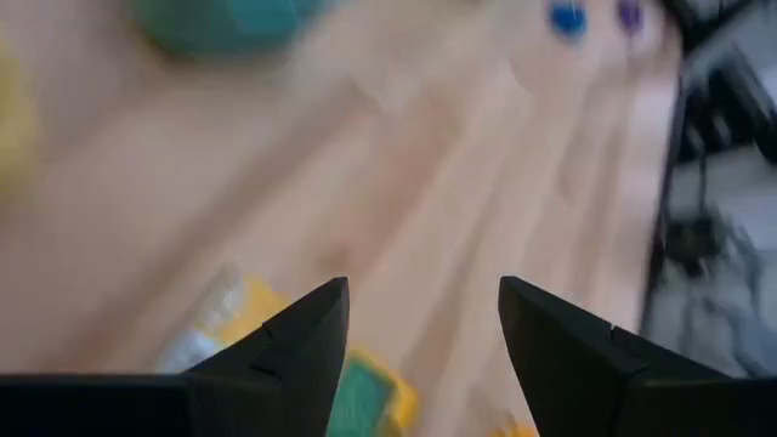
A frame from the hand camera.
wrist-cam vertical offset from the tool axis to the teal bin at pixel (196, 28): 0.076 m up
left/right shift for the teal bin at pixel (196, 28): 0.094 m to the left
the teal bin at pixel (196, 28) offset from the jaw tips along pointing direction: 0.088 m
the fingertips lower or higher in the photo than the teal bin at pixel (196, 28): lower
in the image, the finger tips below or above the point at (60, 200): below
